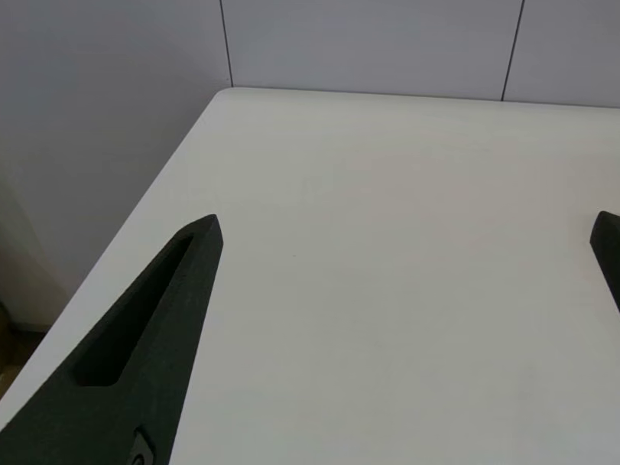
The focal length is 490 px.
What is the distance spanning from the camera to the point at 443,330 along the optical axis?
0.365 meters

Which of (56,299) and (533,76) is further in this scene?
(56,299)

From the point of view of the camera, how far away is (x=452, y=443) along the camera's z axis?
0.963 feet

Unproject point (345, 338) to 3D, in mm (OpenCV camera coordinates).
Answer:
(27, 78, 362)

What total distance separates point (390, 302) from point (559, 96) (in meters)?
0.483

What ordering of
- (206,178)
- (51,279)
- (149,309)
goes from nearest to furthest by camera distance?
1. (149,309)
2. (206,178)
3. (51,279)

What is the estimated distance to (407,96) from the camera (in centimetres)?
69.7

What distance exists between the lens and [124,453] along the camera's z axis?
0.233ft

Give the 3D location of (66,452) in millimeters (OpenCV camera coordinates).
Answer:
(-31, 28, 66)

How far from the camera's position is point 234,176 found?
21.04 inches

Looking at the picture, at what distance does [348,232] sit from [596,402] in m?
0.247

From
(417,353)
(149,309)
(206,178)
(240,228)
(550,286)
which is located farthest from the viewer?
(206,178)

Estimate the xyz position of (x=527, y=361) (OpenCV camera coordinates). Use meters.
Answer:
(0.158, 0.094, 0.339)

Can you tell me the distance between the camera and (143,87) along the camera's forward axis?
2.464 feet

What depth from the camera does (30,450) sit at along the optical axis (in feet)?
0.220

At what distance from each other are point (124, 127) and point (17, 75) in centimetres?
15.2

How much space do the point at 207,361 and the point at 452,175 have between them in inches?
13.04

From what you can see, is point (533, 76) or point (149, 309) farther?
point (533, 76)

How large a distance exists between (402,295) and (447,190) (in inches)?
6.65

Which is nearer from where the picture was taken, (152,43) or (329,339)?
(329,339)

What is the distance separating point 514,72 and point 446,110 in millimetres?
112

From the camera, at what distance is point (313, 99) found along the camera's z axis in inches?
27.04

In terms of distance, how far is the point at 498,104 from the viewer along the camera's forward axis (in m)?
0.682
